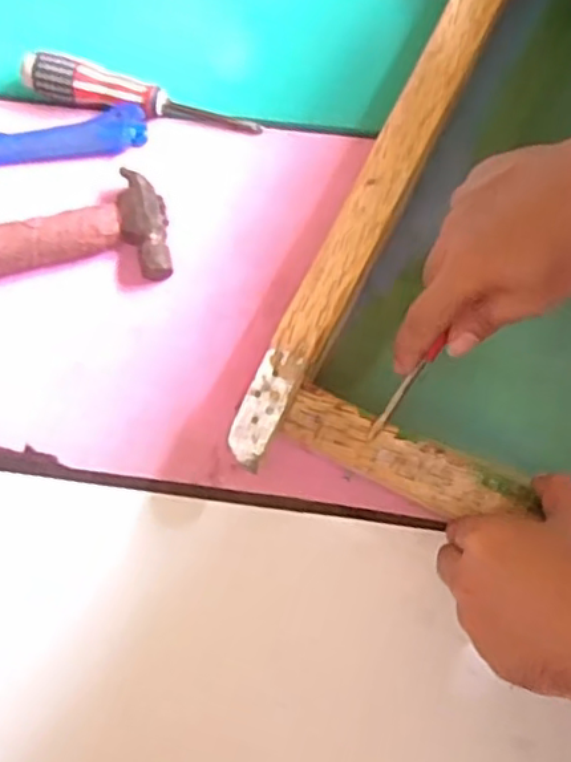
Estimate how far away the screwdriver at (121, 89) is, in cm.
57.0
